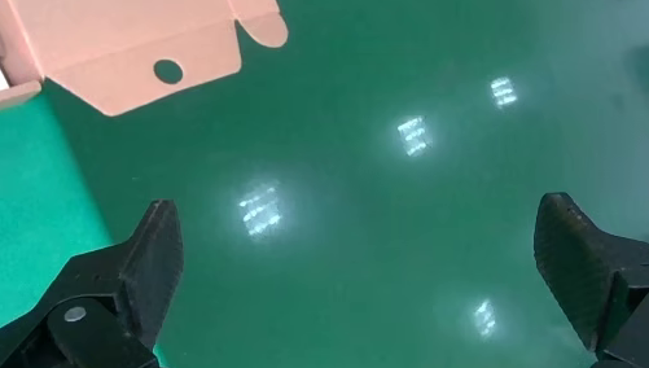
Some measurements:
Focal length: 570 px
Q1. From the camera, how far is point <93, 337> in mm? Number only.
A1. 94

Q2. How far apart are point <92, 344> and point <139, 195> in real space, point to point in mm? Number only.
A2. 416

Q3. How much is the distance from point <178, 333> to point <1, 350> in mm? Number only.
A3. 425

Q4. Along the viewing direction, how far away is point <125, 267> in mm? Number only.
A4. 115

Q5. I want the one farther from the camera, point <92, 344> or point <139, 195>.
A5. point <139, 195>

